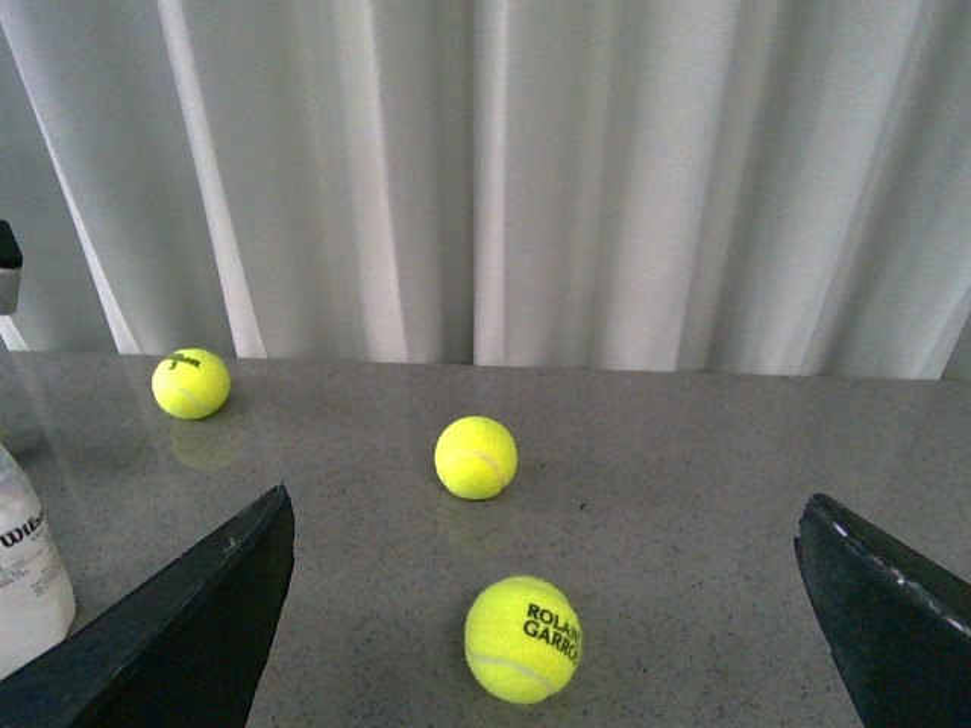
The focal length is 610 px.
the ball located at (524, 637) depth along approach from the jaw tips (mm):
136
Up or down in image to aim the jaws at the ball located at (524, 637):
down
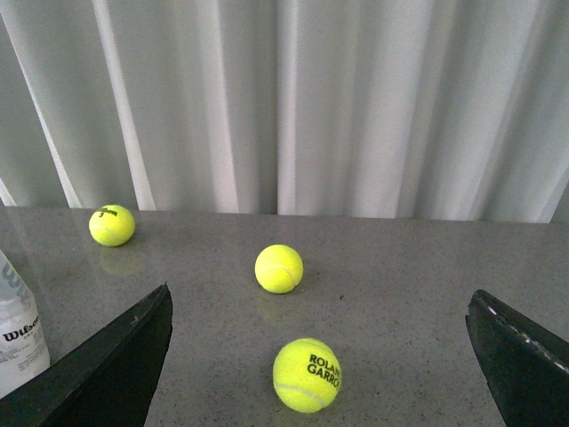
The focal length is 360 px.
the ball located at (307, 373) depth along approach from the jaw tips (mm):
137
Up or down in image to aim the jaws at the ball located at (307, 373):
down
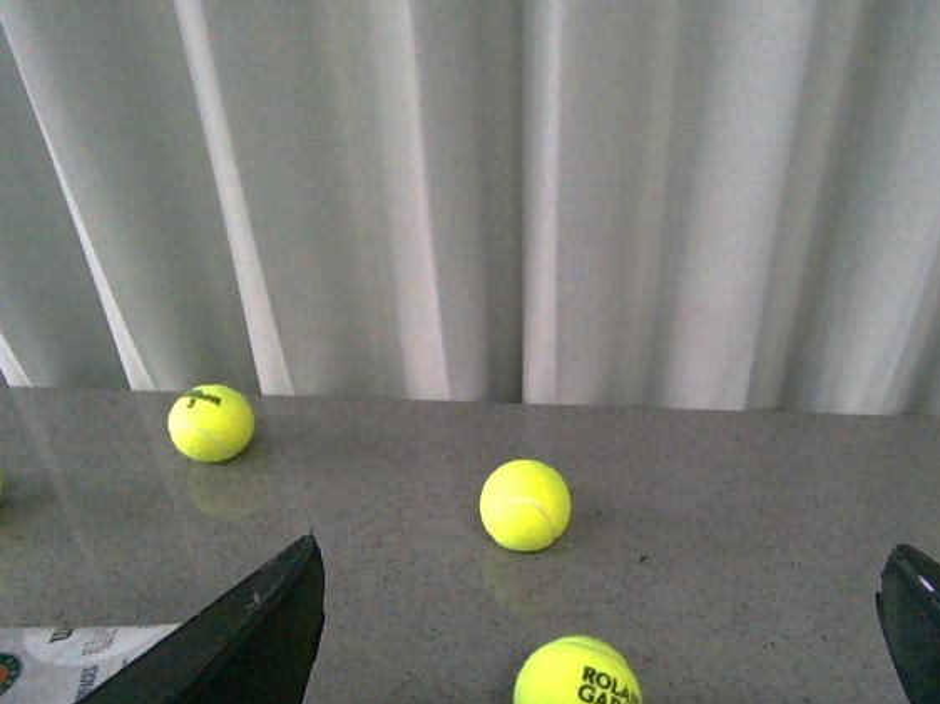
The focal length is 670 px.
the ball located at (577, 701) depth along approach from the jaw tips (mm):
137
Up or down in image to aim the jaws at the ball located at (577, 701):
down
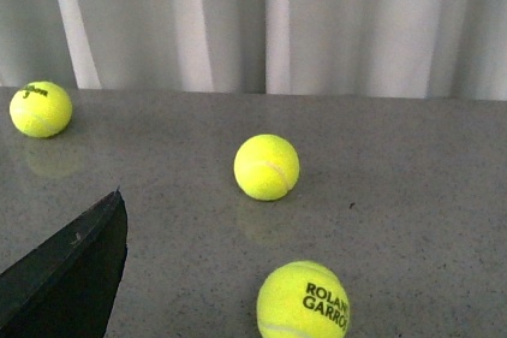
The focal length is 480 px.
the ball located at (304, 310) depth along approach from the jaw tips (mm):
136
Up or down in image to aim the jaws at the ball located at (304, 310):
down
